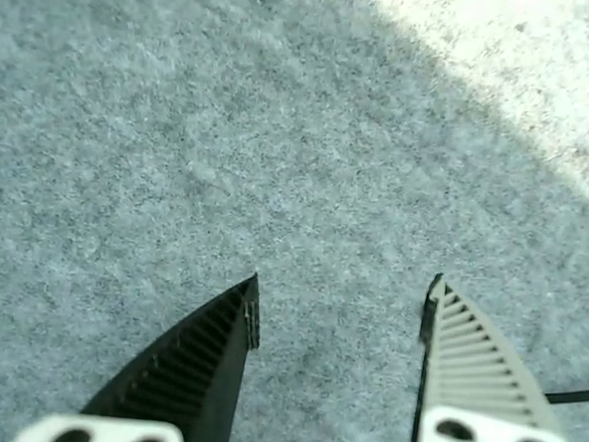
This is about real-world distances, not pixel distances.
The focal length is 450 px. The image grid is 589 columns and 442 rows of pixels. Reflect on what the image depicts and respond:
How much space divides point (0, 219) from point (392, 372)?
0.15m

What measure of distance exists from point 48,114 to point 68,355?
0.08 m

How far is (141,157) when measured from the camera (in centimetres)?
14.3

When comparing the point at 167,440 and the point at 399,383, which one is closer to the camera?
the point at 167,440

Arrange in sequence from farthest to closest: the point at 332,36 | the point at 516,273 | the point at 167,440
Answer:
the point at 516,273 → the point at 332,36 → the point at 167,440

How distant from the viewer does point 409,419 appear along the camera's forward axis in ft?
0.58

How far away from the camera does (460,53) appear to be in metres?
0.14

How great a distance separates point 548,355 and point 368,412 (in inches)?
2.85

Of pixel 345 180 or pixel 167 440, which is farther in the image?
pixel 345 180

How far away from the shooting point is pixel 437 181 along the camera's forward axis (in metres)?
0.15

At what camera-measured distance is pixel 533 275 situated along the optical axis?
0.17 meters

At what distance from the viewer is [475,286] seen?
0.16m

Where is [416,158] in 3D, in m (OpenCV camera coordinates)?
(0.040, -0.021, 0.150)

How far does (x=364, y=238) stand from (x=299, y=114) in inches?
1.86

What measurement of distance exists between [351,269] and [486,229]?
49 mm

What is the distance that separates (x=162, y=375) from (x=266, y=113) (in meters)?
0.09

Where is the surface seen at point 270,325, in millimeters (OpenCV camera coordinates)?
(-9, 38, 162)

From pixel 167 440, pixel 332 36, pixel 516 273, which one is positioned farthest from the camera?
pixel 516 273

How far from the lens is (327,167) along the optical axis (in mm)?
148

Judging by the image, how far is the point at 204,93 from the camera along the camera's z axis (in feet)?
0.46

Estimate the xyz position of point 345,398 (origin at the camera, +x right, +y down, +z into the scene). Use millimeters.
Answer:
(20, 69, 173)

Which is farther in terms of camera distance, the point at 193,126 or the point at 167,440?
the point at 193,126

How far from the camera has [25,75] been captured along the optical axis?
135 mm
